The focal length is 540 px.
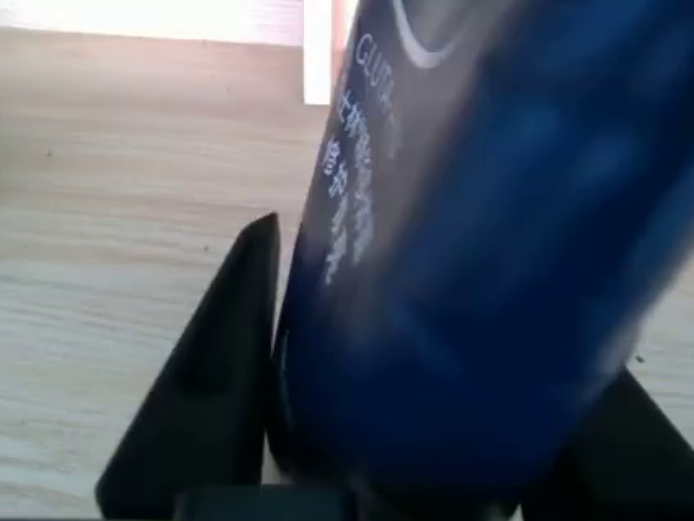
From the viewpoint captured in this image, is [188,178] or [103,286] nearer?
[103,286]

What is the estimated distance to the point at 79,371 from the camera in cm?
20.7

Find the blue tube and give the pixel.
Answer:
(521, 206)

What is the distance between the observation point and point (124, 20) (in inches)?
17.91

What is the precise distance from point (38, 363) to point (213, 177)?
5.38 inches

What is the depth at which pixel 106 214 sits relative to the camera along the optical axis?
0.277 m

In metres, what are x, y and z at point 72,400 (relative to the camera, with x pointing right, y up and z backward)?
(-0.103, -0.053, -0.198)

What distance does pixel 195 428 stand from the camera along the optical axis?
0.236ft

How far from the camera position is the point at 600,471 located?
7.1cm

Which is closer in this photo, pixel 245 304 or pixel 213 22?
pixel 245 304

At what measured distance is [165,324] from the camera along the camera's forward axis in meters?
0.225

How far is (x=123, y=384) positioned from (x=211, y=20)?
1.141ft

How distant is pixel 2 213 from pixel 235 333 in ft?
0.833

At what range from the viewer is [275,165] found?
1.027ft

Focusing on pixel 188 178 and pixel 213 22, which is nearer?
pixel 188 178

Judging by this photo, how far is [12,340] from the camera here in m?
0.217

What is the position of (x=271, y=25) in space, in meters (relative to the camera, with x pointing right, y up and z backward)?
(-0.063, 0.195, -0.441)

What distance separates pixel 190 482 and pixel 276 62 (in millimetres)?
403
